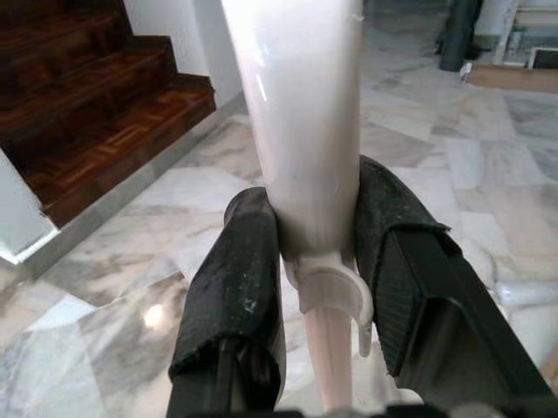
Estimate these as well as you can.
(1) what depth is the dustpan handle at <302, 112> at
A rough figure will do.
Solution: roughly 6 centimeters
(2) how far away is the surface at <93, 262> from the camera in this shot
A rough figure will do.
Solution: roughly 112 centimeters
(3) Let me know the depth of the surface at <326, 370>. A rough figure will do.
Solution: roughly 12 centimeters
(4) Estimate the camera's range to the surface at <33, 325>. A rough figure will do.
Solution: roughly 97 centimeters
(5) Camera distance of the surface at <88, 383>? A rough figure will do.
Solution: roughly 84 centimeters
(6) Estimate, in the real 3D scene, the distance from the dustpan handle at <302, 112> to the surface at <93, 262>. A rough figure will do.
Solution: roughly 123 centimeters
(7) Depth-wise, how much farther is the surface at <148, 401> than the surface at <274, 145>? A rough figure will do.
Solution: roughly 73 centimeters
